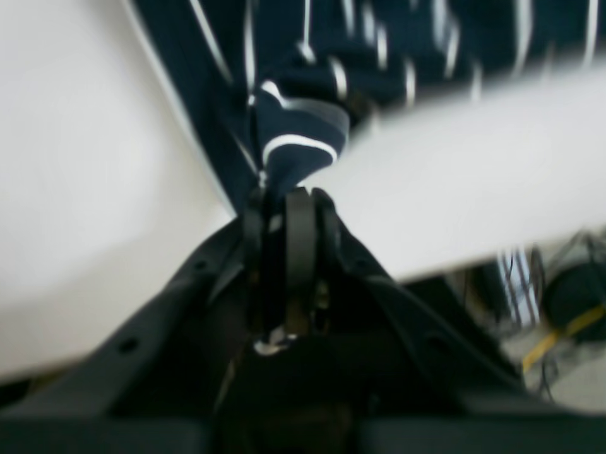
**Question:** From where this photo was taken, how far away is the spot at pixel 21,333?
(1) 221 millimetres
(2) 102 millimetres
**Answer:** 1

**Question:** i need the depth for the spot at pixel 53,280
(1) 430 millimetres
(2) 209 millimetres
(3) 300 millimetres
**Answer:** 2

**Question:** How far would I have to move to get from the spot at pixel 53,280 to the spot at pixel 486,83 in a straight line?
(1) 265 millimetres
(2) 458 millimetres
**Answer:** 1

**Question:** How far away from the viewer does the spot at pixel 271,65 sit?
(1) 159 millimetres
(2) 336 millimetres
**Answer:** 1

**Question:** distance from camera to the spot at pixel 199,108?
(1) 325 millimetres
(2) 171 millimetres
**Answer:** 2

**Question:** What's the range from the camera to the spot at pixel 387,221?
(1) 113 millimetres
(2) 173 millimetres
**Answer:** 2

